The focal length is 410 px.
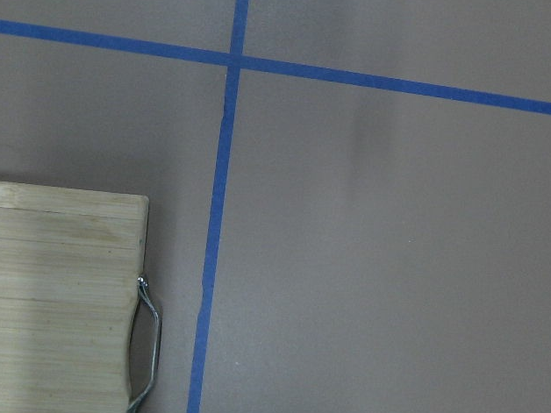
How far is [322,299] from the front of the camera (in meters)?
0.348

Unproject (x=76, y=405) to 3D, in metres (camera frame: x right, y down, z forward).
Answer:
(-0.155, 0.155, 0.316)

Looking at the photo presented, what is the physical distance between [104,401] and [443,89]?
0.377 meters

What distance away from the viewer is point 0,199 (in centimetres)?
30.1

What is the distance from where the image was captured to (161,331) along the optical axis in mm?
335

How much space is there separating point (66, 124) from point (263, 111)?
157 mm

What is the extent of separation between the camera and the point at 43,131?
0.319m

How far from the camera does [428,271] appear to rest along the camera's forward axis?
35.6 centimetres

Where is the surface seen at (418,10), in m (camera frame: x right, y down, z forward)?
(0.121, -0.166, 0.342)

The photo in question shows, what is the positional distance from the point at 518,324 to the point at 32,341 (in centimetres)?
41.0

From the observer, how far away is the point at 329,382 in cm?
35.3

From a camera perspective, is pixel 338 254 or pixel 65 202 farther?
pixel 338 254

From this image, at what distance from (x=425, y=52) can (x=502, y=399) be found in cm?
31.9

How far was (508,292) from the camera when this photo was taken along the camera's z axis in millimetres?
364

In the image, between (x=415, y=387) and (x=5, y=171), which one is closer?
(x=5, y=171)

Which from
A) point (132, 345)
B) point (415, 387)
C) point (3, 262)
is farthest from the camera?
point (415, 387)

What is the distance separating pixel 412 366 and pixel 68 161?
33.8cm

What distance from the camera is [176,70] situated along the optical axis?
32.7 centimetres

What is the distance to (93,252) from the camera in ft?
1.016

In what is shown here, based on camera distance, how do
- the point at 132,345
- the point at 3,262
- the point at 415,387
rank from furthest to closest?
the point at 415,387 > the point at 132,345 > the point at 3,262

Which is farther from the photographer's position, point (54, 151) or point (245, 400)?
point (245, 400)

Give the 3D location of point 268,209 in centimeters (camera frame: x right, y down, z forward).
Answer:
(-0.6, 0.2, 34.0)

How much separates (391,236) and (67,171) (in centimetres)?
27.3
